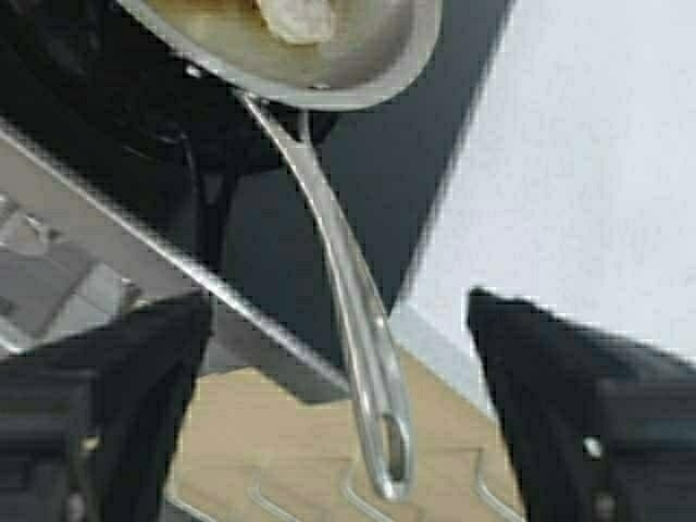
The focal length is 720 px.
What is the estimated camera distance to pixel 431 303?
378 millimetres

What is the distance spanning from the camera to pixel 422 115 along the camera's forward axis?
36.2cm

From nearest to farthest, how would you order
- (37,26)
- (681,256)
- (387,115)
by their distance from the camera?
(37,26), (387,115), (681,256)

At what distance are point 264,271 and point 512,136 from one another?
0.165 m

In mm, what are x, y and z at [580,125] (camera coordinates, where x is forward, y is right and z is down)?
(441, 140, -96)

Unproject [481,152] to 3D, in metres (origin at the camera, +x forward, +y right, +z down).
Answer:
(0.377, 0.068, -0.068)

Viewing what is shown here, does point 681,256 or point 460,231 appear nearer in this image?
point 460,231

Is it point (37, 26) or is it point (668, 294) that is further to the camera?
point (668, 294)

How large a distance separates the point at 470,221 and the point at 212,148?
0.141m

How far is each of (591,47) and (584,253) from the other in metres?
0.153

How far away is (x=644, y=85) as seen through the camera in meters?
0.505

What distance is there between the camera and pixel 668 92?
1.722ft

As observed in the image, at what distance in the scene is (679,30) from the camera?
0.562m

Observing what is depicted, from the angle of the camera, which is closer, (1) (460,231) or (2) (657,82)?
(1) (460,231)

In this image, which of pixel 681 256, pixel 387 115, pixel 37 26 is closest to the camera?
pixel 37 26

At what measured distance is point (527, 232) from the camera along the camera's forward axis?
15.10 inches

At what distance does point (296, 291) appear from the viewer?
13.44 inches

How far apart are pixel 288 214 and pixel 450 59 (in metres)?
0.137

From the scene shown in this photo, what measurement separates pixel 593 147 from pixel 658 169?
7.4 centimetres

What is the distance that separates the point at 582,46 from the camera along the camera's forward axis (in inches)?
18.36

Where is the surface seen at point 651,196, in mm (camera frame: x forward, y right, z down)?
(475, 197, -57)

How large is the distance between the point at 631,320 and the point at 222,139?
0.875ft

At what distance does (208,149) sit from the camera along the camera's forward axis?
280 mm
